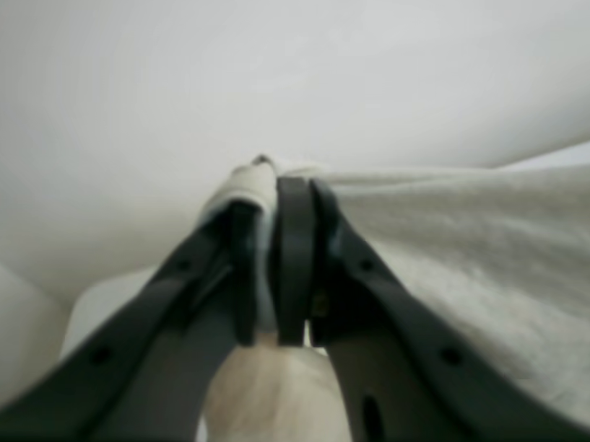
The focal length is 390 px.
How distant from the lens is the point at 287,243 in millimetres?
96

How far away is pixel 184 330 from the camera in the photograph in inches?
3.02

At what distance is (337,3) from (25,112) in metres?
0.44

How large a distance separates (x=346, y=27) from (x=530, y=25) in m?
0.24

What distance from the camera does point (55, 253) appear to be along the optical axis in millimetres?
714

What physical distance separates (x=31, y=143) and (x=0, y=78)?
0.10 meters

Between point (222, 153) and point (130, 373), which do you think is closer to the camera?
point (130, 373)

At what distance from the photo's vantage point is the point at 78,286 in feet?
2.57

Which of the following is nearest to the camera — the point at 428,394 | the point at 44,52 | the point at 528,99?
the point at 428,394

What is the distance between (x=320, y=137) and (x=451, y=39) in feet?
0.71

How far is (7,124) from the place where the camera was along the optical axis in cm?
53.0

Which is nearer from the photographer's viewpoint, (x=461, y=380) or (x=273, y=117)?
(x=461, y=380)

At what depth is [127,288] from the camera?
2.091 feet

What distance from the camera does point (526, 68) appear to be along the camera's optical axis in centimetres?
56.5

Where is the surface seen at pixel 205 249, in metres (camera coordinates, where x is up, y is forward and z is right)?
(-0.007, 0.092, -0.021)

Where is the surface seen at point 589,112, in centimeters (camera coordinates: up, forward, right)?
(17.1, 63.3, 46.3)

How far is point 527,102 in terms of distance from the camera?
60.6 centimetres

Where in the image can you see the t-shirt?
(533, 274)
